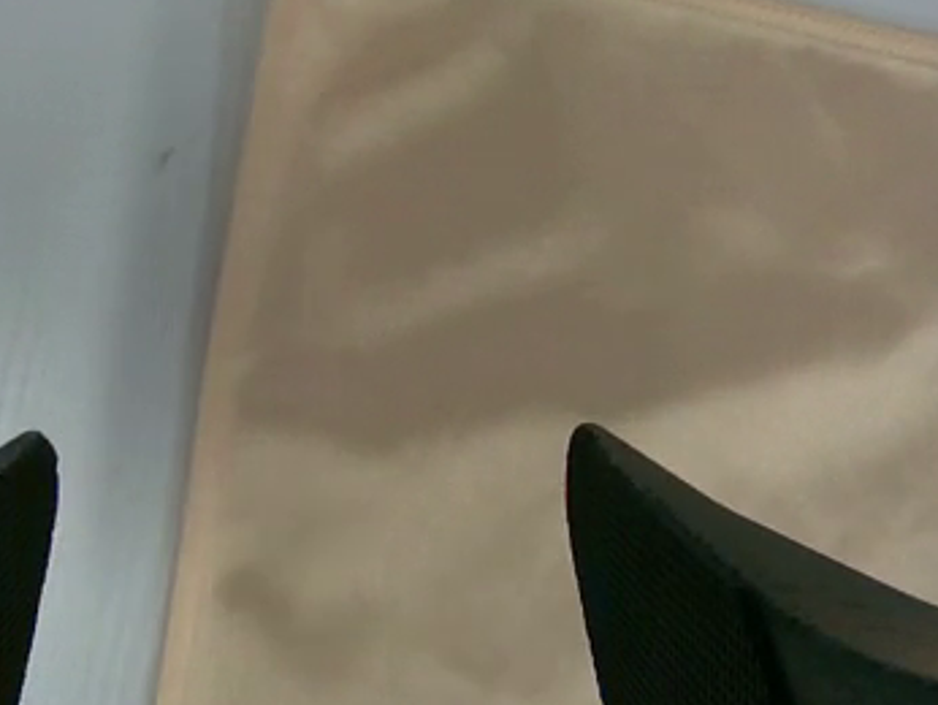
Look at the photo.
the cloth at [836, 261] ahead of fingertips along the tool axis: 4.0 in
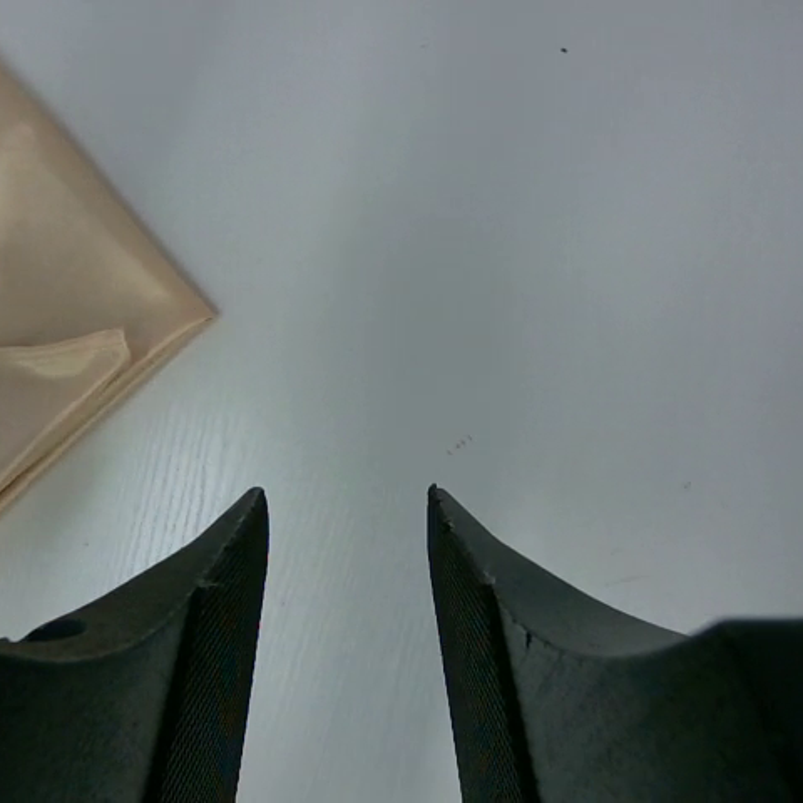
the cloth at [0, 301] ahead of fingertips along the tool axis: 7.5 in
